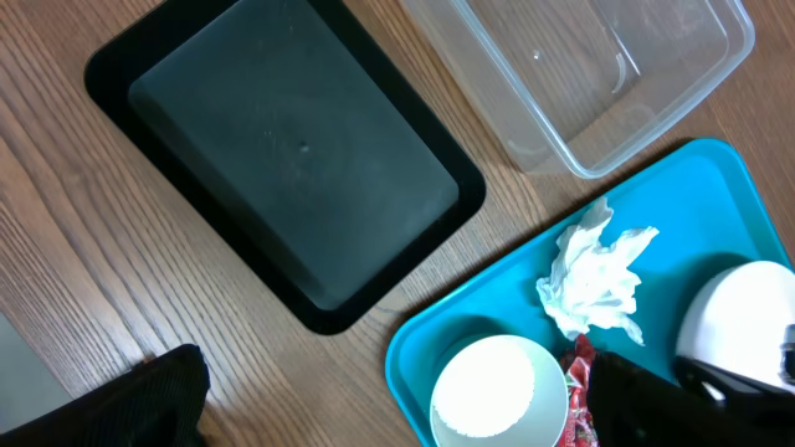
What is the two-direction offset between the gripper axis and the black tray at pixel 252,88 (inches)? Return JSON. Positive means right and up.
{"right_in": -4.8, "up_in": 1.0}
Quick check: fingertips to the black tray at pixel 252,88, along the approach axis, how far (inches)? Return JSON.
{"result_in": 11.1}
